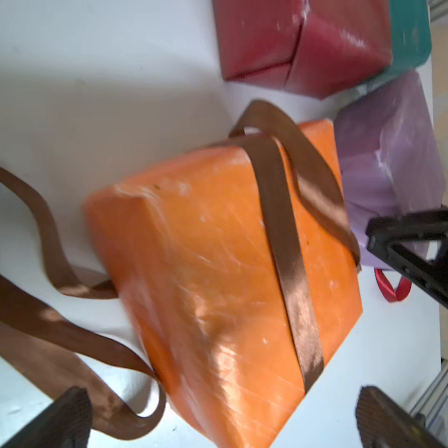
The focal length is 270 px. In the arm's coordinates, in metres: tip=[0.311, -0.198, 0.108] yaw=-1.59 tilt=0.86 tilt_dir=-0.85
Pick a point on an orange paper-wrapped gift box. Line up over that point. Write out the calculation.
Orange paper-wrapped gift box: at (207, 255)
Where the gripper would land: (126, 345)
Gap right in the picture ≈ 0.000 m
Gap up in the picture ≈ 0.047 m
Picture right, in the arm's axes = (cos(yaw), sin(yaw)) = (cos(-1.59), sin(-1.59)) = (-0.019, -1.000)
Picture up, in the arm's axes = (-sin(yaw), cos(yaw)) = (1.000, -0.019)
Move = gap right × picture right + gap up × picture up = 0.000 × (-0.019, -1.000) + 0.047 × (1.000, -0.019) = (0.047, -0.001) m
Target = tip + move = (0.311, -0.198) + (0.047, -0.001) = (0.358, -0.199) m
Length of the move = √(0.047² + (-0.001)²) = 0.047 m
Already lined up (within 0.02 m)? 0.047 ≥ 0.02, so no
